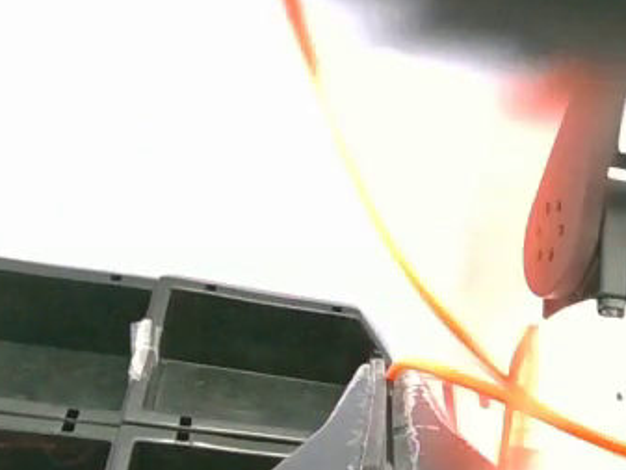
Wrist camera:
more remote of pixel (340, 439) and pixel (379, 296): pixel (379, 296)
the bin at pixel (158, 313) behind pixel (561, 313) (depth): 14.8 centimeters
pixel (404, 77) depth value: 41.0 centimeters
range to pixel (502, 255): 48.8 centimeters
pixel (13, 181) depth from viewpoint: 46.3 centimeters
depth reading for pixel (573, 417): 30.6 centimeters
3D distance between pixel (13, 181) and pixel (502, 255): 31.3 centimeters
